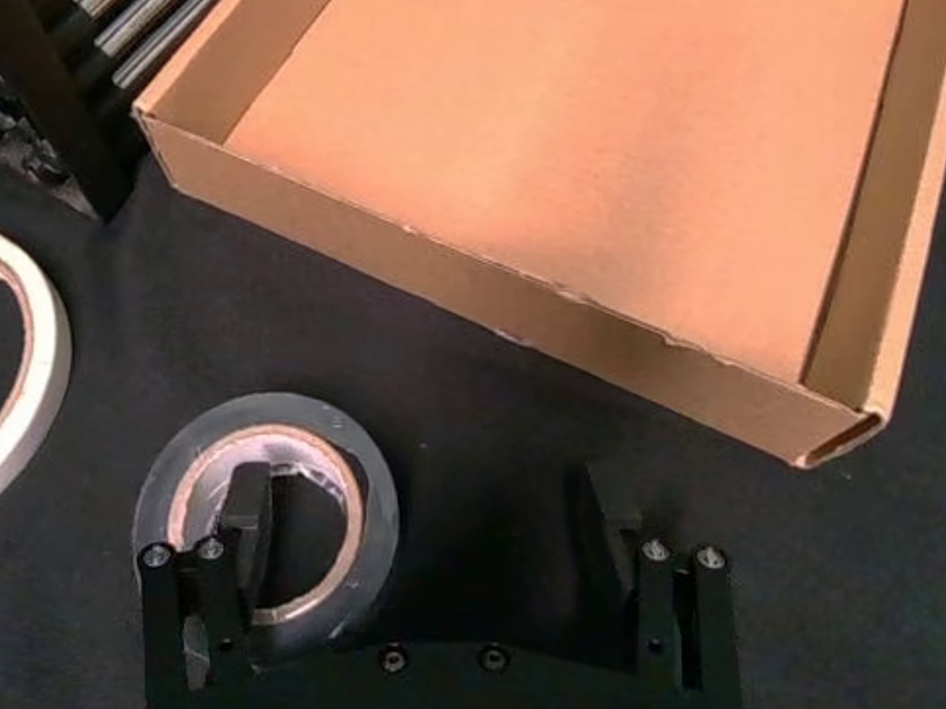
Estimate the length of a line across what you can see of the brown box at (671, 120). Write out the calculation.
Real size: about 20.1 cm
Opposite edges: (218, 7), (939, 187)
Apparent size = sqrt((939 - 218)^2 + (187 - 7)^2) = 743 px
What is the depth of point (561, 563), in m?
0.186
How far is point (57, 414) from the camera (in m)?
0.210
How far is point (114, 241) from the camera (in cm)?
23.8
